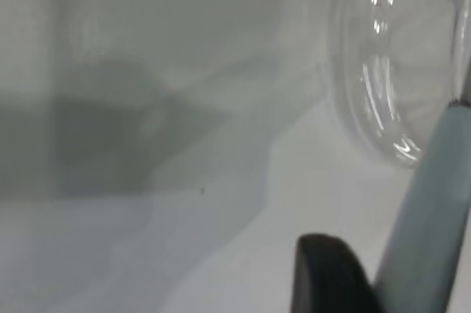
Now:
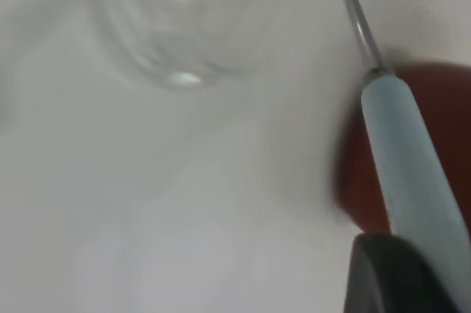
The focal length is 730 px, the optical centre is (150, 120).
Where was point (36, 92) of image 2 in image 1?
[280, 145]
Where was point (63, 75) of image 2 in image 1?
[308, 125]
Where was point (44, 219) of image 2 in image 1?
[274, 288]
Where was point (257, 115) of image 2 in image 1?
out of view
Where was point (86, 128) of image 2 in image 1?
[323, 184]
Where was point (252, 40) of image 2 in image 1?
out of view
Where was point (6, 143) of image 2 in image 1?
[247, 204]
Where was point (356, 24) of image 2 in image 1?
out of view
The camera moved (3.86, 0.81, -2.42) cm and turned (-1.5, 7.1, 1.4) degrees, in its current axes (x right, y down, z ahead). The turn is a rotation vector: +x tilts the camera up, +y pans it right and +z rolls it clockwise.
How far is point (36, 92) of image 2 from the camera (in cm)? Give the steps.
Same point in image 1: (280, 145)
Lens distortion: small
With the camera's turn undone = (280, 145) rotated by (1.5, -7.1, -1.4) degrees = (189, 124)
Parallax in x = 189 − 36 = 153 px
Pixels from centre = 189 − 150 = 39 px
Depth = (focal length × move right − pixels from centre × move ahead) / parallax = (730 × 3.86 − 39 × (-2.42)) / 153 = (2817.8 − (-94.38)) / 153 = 2912.18 / 153 = 19.0 cm
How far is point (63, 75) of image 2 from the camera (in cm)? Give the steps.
Same point in image 1: (308, 125)
Lens distortion: small
With the camera's turn undone = (308, 125) rotated by (1.5, -7.1, -1.4) degrees = (215, 103)
Parallax in x = 215 − 63 = 152 px
Pixels from centre = 215 − 150 = 65 px
Depth = (focal length × move right − pixels from centre × move ahead) / parallax = (730 × 3.86 − 65 × (-2.42)) / 152 = (2817.8 − (-157.3)) / 152 = 2975.1 / 152 = 19.6 cm
